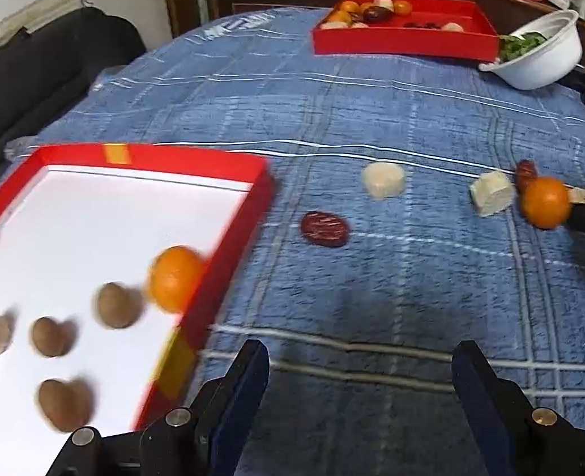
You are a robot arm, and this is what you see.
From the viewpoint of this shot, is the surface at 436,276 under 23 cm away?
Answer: yes
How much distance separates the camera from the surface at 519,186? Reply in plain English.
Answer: About 20.6 cm.
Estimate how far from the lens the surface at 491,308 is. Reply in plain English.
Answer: 15.3 cm from the camera.
